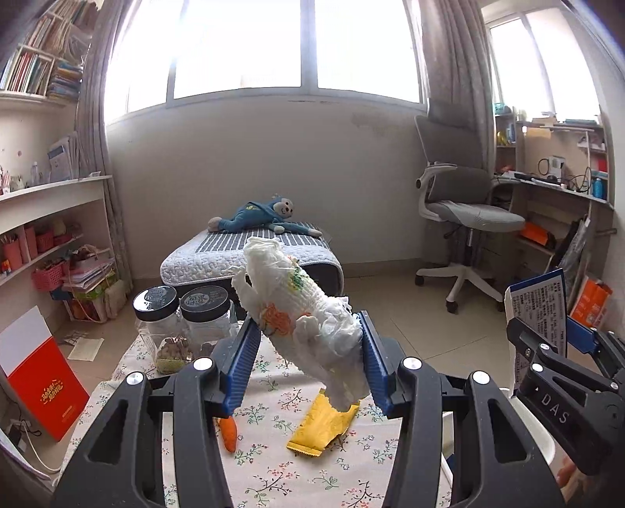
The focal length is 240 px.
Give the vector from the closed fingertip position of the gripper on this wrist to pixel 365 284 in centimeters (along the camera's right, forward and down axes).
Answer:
(32.7, 121.2, 11.0)

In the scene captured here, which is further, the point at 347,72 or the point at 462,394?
the point at 347,72

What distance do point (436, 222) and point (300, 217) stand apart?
82.4 centimetres

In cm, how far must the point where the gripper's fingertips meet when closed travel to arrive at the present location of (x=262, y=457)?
28.5

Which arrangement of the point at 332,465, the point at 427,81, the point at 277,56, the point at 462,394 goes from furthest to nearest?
the point at 427,81, the point at 277,56, the point at 332,465, the point at 462,394

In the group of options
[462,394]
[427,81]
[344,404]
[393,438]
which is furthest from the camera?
[427,81]

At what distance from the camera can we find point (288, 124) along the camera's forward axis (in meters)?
1.101

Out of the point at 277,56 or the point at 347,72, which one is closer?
the point at 277,56

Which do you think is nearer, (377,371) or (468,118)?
(377,371)

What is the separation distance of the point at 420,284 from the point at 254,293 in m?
1.380

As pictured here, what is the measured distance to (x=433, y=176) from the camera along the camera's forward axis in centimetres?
104.8

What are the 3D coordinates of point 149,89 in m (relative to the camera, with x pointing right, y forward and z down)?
(-0.919, 0.909, -0.986)

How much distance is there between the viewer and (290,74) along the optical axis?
102.2 cm

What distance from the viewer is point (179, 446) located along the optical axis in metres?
0.039

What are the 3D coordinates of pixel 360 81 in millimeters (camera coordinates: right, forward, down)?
(304, 1092, -1022)

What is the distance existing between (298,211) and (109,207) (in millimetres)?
1083

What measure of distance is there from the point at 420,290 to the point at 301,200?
0.820 metres

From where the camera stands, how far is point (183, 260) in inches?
26.66

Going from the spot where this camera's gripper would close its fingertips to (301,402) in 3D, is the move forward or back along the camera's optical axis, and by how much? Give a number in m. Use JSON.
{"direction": "forward", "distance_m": 0.227}

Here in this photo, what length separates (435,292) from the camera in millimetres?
1202

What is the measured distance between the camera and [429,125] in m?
1.095

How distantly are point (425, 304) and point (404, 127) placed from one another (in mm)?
1007

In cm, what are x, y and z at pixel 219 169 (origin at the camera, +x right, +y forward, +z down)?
(-45.0, 112.0, -45.6)

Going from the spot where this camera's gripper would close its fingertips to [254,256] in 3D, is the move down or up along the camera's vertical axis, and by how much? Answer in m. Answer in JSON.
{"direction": "up", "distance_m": 0.036}

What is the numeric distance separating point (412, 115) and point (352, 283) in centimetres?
109.0

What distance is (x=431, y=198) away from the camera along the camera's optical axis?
114.6 centimetres

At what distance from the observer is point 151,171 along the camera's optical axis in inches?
41.10
